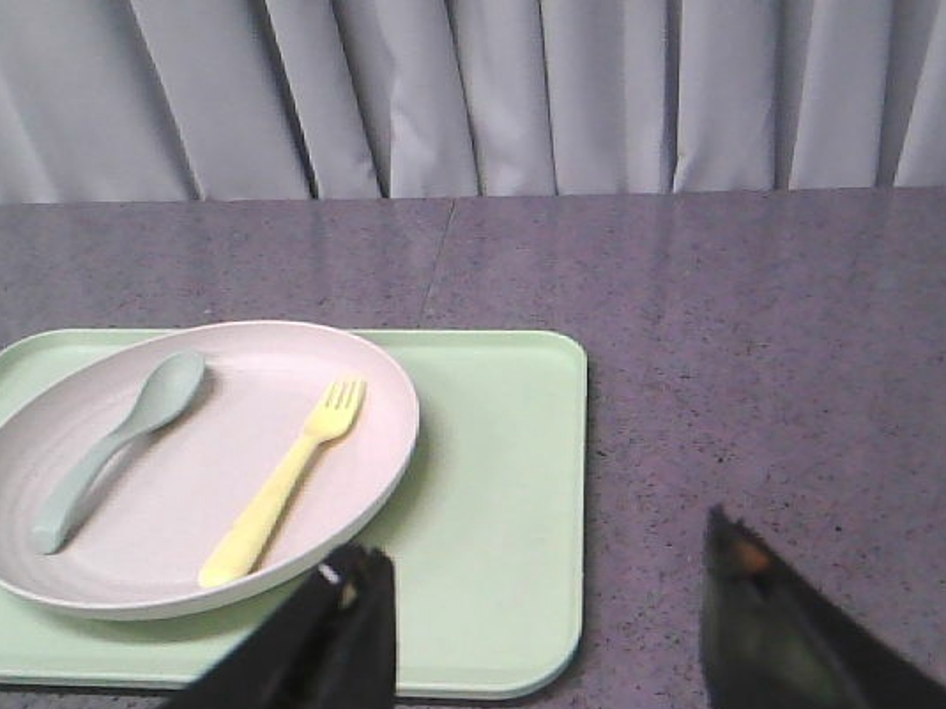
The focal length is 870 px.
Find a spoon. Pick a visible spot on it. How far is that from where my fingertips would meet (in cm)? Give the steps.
Where the fingertips would meet: at (547, 600), depth: about 11.7 cm
Spoon: at (170, 386), depth: about 51.4 cm
Ahead = object depth - fingertip depth = 51.4 - 11.7 = 39.7 cm
Right of the fingertips: about -21.1 cm
Down from the fingertips: about -1.7 cm
Distance = sqrt(ahead^2 + right^2 + down^2) = sqrt(39.7^2 + (-21.1)^2 + (-1.7)^2) = 45.0 cm
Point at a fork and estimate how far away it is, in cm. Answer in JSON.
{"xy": [241, 545], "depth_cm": 41.4}
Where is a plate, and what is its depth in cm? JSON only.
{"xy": [170, 495], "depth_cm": 45.6}
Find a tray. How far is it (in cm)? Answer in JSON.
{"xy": [481, 527], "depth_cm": 42.9}
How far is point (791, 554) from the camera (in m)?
0.410
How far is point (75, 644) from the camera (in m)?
0.382
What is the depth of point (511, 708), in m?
0.349
